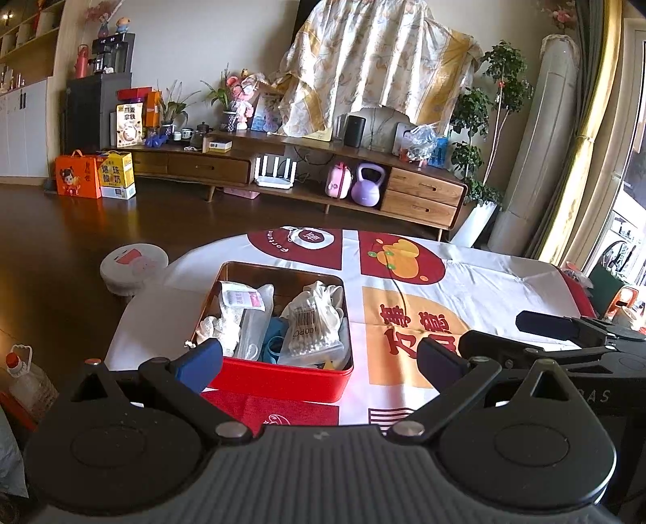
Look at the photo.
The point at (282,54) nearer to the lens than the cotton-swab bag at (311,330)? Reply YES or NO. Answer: NO
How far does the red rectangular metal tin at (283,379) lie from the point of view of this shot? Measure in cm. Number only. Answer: 31.0
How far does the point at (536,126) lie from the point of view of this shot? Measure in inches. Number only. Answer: 60.1
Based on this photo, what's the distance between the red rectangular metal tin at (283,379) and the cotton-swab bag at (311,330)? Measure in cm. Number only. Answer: 6.4
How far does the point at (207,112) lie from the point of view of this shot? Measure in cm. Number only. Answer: 189.9
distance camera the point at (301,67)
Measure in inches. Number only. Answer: 62.5
